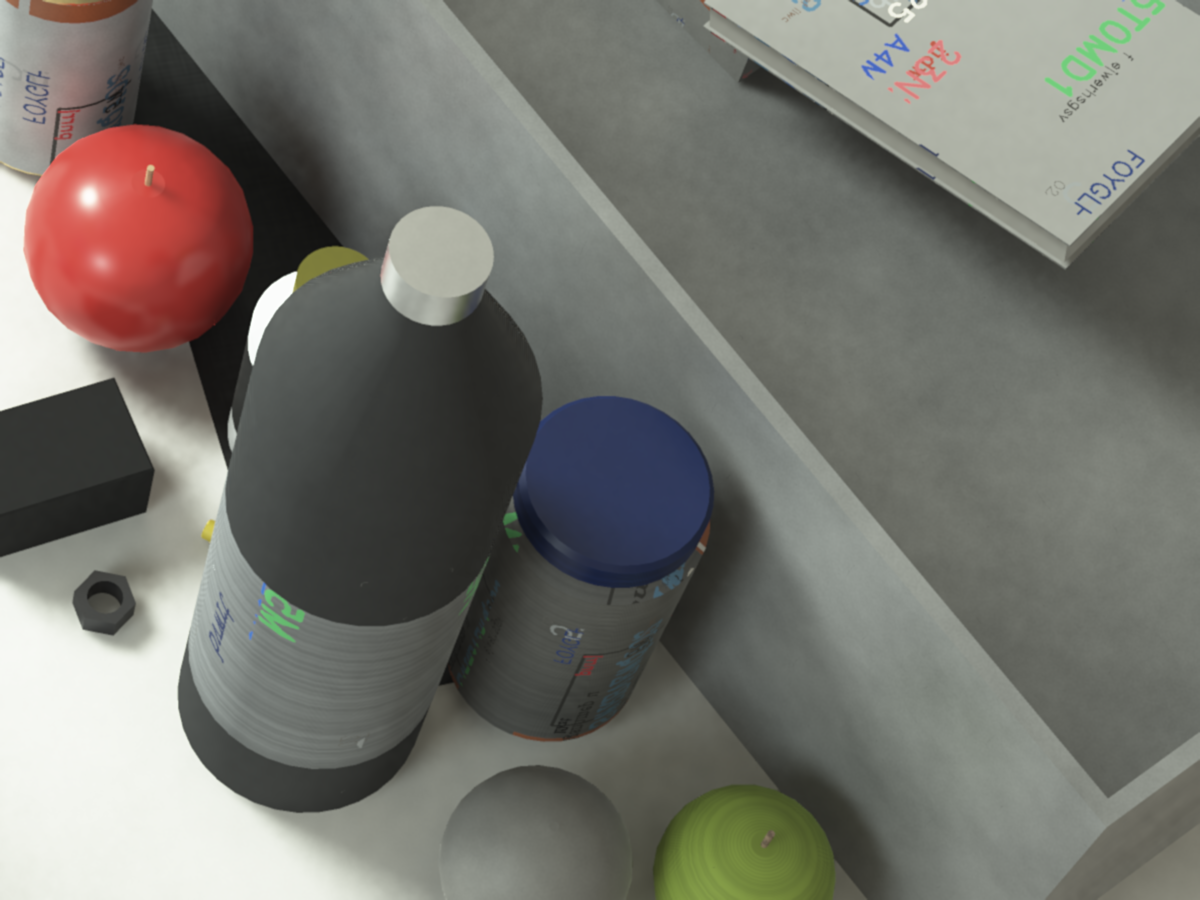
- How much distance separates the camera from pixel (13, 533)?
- 1.27m
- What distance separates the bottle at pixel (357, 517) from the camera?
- 1.07m
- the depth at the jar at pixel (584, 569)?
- 1.18m
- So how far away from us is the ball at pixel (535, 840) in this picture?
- 1.20m
